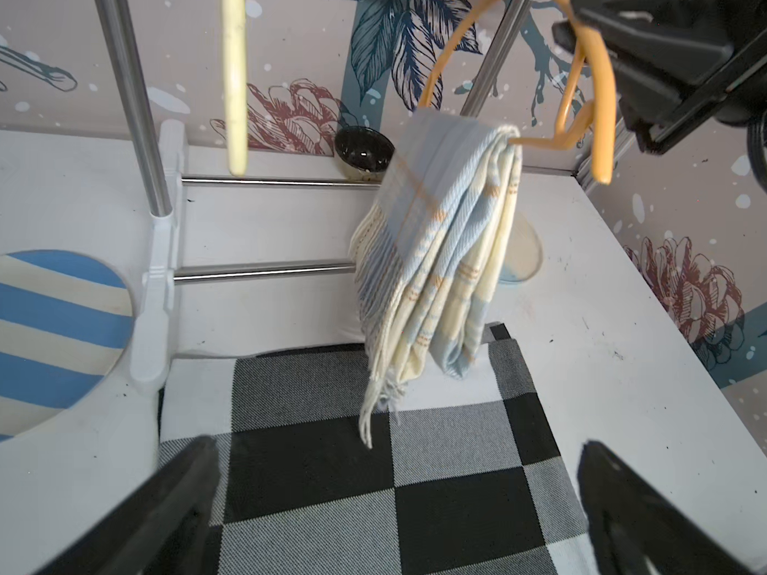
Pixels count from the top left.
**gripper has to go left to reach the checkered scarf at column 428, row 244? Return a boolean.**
False

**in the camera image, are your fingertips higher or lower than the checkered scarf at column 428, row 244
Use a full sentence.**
The fingertips are lower in the camera image.

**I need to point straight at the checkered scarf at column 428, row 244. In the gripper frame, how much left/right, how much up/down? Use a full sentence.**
It's 2.0 cm to the right and 3.4 cm down in the gripper's frame.

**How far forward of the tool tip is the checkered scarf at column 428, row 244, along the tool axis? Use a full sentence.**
The axial distance from the jaws to the checkered scarf at column 428, row 244 is 18.0 cm.

